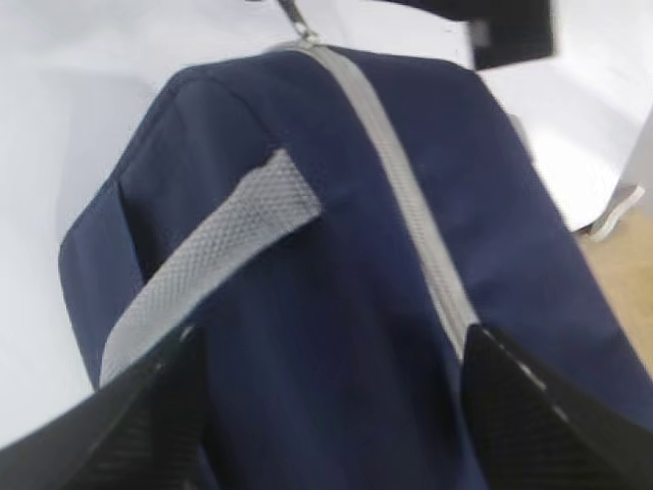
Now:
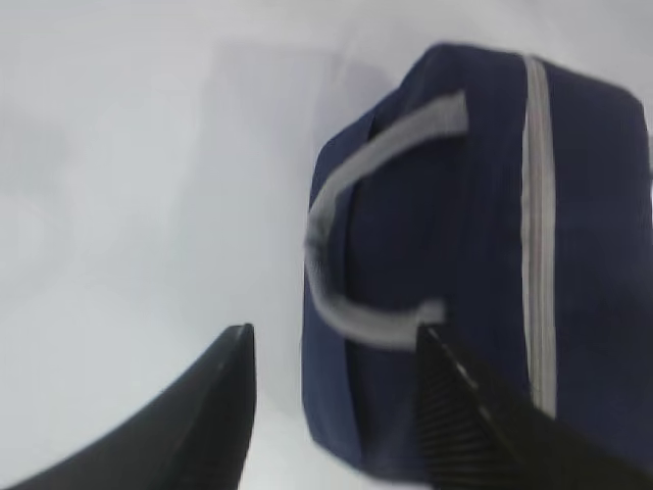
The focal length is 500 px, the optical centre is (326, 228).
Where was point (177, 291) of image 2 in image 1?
out of view
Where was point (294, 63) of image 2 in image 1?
[45, 109]
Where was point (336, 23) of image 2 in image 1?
[90, 45]
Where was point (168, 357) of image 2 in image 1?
out of view
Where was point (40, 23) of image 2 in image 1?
out of view
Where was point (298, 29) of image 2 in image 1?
[37, 61]
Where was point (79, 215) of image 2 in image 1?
out of view
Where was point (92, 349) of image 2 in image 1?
out of view
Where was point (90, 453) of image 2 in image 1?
on the gripper
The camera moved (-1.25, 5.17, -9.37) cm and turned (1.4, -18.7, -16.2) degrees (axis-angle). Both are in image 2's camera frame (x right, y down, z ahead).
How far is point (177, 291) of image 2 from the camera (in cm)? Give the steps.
Same point in image 1: out of view, so can't triangulate
Depth by eye ≈ 44.2 cm
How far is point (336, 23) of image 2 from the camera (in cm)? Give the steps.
Same point in image 1: (90, 45)
Lens distortion: small
With the camera's turn undone = (90, 45) rotated by (-1.4, 18.7, 16.2) degrees = (320, 40)
Disparity in y = 40 - 23 = 17 px
Pixels from centre = 40 - 228 = -188 px
Depth = (focal length × move down - pixels from centre × move ahead) / disparity = (500 × 5.17 - (-188) × (-9.37)) / 17 = (2585 - 1761.56) / 17 = 823.44 / 17 = 48.4 cm
